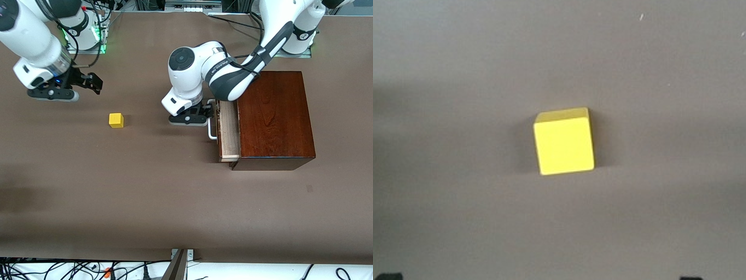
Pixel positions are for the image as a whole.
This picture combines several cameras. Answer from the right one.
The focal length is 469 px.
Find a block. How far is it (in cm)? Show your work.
Location: (564, 141)
Opposite edges: (535, 144), (592, 138)
Span in pixels = √((592 − 535)² + (144 − 138)²) = 57 px
Physical span ≈ 5.1 cm
Distance from the camera = focal length × physical span / span in pixels = 469 × 5.1 / 57 = 42.0 cm
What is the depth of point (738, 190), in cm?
47.6
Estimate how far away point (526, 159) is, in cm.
47.6
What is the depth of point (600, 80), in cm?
45.6
